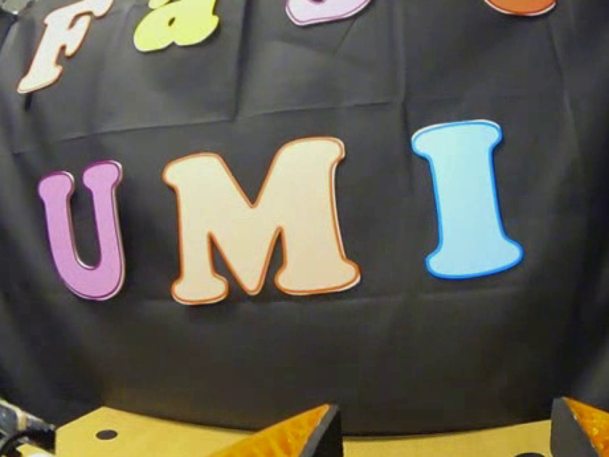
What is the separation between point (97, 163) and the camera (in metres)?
0.861

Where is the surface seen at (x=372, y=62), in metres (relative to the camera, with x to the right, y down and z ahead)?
(0.115, -0.366, 0.764)

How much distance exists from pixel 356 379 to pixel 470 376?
0.209 meters

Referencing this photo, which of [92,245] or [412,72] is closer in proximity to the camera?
[412,72]

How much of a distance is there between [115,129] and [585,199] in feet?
3.260

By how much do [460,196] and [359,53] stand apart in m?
0.380

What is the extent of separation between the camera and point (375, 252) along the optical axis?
0.734 meters

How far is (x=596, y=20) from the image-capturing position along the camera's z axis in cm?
65.3

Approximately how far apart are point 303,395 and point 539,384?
45.1 cm

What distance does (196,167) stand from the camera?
81.6 cm

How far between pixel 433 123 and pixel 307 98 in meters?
0.248

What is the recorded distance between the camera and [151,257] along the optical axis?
829mm

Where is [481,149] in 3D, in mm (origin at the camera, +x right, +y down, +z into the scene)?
(314, -166, 704)

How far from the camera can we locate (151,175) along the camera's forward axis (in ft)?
2.748

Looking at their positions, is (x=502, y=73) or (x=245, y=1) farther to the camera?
(x=245, y=1)

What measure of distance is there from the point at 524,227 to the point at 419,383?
38.0 centimetres

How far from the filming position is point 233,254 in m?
0.791

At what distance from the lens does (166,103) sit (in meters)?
0.848

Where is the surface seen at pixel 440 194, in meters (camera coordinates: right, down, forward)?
(0.238, -0.070, 0.715)

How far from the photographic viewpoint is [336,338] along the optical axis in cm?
74.2
